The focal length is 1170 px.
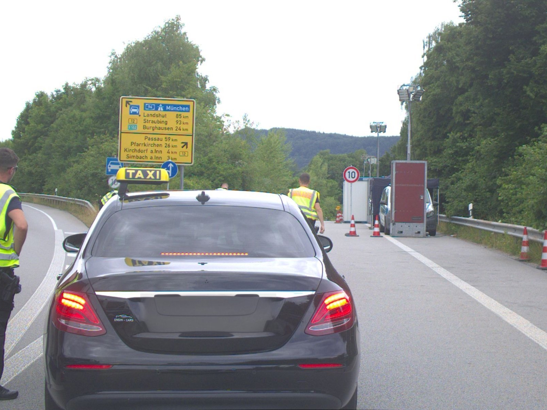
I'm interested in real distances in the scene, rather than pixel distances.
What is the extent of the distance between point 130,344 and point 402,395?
3.13 m

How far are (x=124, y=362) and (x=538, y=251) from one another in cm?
2156

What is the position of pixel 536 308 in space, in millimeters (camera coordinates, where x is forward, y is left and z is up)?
(15410, -3461, -1352)

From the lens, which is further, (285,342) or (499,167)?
(499,167)

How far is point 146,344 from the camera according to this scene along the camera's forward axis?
6013 mm

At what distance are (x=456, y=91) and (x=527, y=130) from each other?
1752cm

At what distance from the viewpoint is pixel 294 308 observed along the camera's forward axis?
241 inches

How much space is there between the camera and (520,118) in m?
41.8

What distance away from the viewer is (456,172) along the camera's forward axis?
2289 inches

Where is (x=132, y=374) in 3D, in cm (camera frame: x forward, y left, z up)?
(599, 72, -86)

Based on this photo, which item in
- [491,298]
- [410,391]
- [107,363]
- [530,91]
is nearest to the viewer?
[107,363]

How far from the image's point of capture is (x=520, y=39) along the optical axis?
138 ft

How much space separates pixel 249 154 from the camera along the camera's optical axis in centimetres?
6347

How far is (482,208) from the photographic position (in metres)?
41.3

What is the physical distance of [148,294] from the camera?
6.07 meters

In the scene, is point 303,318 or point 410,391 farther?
point 410,391

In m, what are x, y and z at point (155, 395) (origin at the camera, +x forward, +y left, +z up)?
(6.06, 0.61, -0.98)

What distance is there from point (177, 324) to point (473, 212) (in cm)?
4041

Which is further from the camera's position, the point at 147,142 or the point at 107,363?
the point at 147,142

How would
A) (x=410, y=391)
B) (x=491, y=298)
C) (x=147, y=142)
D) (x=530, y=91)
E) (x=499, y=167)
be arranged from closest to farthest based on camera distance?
(x=410, y=391)
(x=491, y=298)
(x=530, y=91)
(x=499, y=167)
(x=147, y=142)

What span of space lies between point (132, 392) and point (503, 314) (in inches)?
360

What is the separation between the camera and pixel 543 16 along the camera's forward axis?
134ft

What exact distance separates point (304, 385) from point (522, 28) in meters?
37.4
